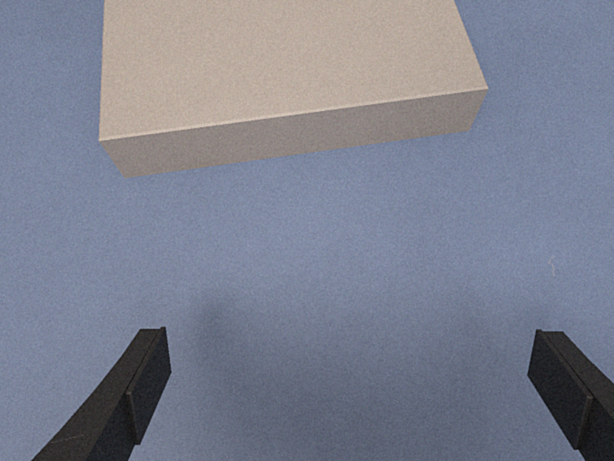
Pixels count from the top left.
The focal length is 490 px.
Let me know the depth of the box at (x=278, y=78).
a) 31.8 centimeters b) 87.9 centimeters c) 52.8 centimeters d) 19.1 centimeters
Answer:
d
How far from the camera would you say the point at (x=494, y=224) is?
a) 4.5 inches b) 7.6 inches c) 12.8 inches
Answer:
b
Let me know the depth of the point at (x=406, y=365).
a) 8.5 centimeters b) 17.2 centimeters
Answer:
b
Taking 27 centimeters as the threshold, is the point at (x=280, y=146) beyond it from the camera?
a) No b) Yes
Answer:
a
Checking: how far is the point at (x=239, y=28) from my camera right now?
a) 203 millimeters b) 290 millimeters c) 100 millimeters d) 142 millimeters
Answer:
a
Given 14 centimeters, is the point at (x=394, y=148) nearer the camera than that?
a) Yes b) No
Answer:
b
